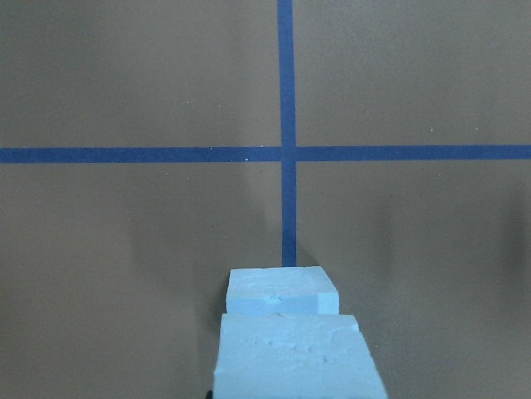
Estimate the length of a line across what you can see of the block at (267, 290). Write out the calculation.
Physical size ≈ 6.2 cm
Edge pixels: (227, 292), (336, 289)
Apparent size = √((336 - 227)² + (292 - 289)²) = 109 px
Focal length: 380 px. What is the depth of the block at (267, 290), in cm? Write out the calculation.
Distance = focal length · physical size / apparent size = 380 · 6.2 / 109 = 21.6 cm
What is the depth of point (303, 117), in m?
0.259
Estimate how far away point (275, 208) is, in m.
0.263
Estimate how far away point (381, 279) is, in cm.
27.2
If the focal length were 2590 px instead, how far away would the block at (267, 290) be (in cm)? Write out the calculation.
Distance = focal length · physical size / apparent size = 2590 · 6.2 / 109 = 147.3 cm
